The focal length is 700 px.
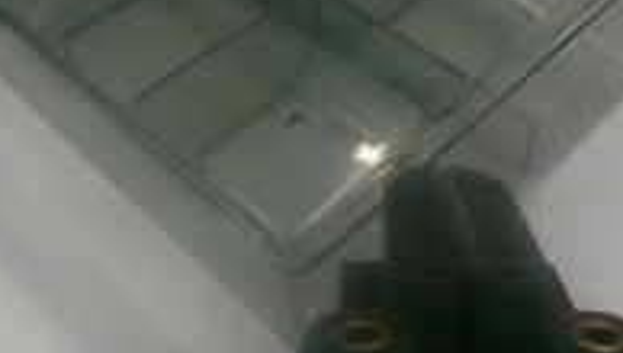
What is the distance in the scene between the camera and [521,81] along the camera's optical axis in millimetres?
113

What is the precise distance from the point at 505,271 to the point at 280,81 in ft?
0.36

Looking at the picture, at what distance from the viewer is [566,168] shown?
0.15 metres

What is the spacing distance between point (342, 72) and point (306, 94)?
0.040ft

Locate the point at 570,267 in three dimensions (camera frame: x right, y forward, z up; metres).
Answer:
(0.053, 0.137, -0.019)

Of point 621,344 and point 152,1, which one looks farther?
point 152,1

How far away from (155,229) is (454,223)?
81 millimetres

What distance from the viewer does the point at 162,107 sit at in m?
0.17

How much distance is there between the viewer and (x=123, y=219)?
0.504ft

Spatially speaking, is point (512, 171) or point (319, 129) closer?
point (512, 171)

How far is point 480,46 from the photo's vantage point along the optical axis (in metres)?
0.18

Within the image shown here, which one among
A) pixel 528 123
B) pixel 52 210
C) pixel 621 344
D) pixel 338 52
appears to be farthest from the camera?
pixel 338 52

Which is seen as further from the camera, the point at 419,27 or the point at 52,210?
the point at 419,27

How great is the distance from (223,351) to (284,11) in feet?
0.32

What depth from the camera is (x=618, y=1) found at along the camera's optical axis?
0.13 m

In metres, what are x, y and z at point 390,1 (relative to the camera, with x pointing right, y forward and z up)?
(0.022, 0.191, 0.048)

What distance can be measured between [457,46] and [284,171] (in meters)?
0.06

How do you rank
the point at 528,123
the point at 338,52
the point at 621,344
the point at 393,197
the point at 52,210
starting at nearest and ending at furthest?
the point at 621,344, the point at 393,197, the point at 528,123, the point at 52,210, the point at 338,52

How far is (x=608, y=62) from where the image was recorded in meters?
0.14

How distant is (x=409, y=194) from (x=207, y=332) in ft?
0.19

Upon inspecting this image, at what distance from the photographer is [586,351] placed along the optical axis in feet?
0.21

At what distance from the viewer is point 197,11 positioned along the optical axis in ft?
0.64

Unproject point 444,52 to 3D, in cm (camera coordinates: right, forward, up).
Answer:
(3.4, 17.7, 3.1)
